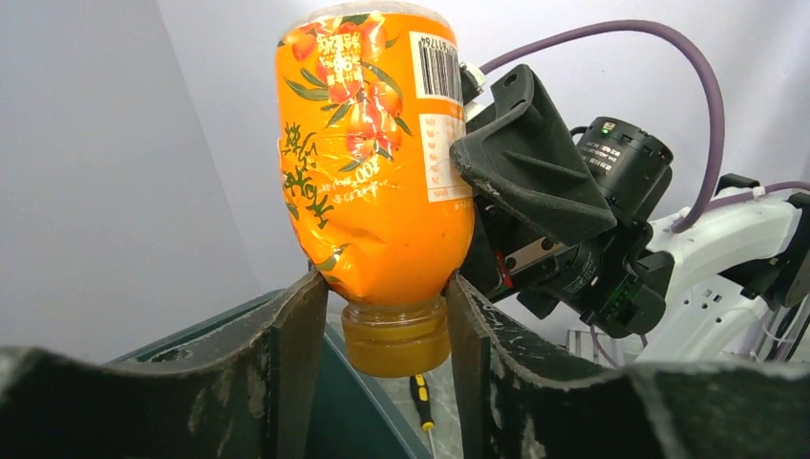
Along the gripper's pointing direction, the orange-labelled bottle at (378, 195) lies ahead of the fingertips by 0.5 centimeters.
